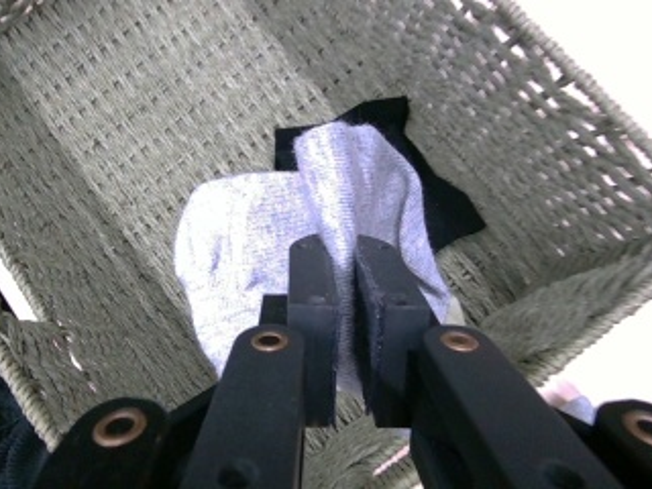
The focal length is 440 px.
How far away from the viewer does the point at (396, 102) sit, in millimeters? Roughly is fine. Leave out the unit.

288

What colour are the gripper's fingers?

The gripper's fingers are black.

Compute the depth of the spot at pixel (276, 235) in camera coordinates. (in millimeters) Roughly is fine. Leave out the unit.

106

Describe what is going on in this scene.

A black two-fingered gripper is reaching into a grey-green woven basket and pinching a light, greyish-lavender piece of knitted fabric. A black piece of cloth lies behind it on the bottom of the basket. The area outside the basket is mostly bright white.

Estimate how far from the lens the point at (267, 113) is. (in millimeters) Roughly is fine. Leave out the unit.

303

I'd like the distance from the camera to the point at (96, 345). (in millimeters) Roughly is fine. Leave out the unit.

245

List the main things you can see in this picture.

A woven basket, a light greyish-lavender piece of fabric, a black piece of fabric and a black gripper are in view.

